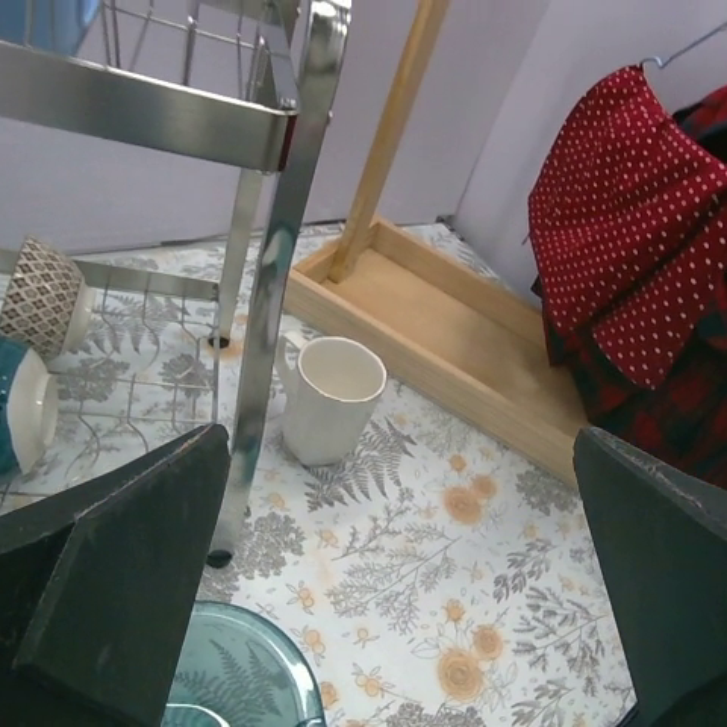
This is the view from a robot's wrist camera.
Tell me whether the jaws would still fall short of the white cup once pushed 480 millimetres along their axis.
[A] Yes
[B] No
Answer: B
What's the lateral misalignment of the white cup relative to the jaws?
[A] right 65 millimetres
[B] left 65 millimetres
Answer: B
